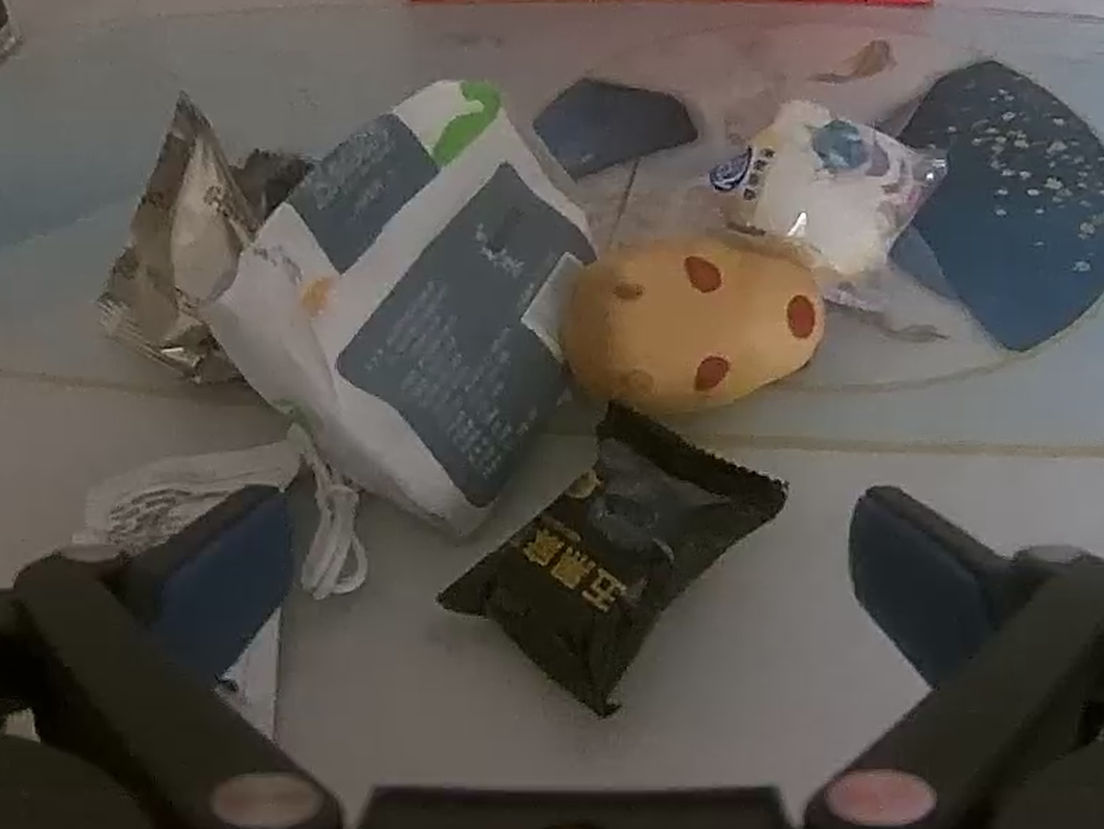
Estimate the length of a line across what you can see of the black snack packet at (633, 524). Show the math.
Physical span ≈ 6.7 cm
Endpoints: (525, 657), (698, 446)
Span in pixels = √((698 − 525)² + (657 − 446)²) = 273 px
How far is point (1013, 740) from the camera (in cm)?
6.2
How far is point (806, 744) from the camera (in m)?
0.220
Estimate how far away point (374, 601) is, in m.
0.261
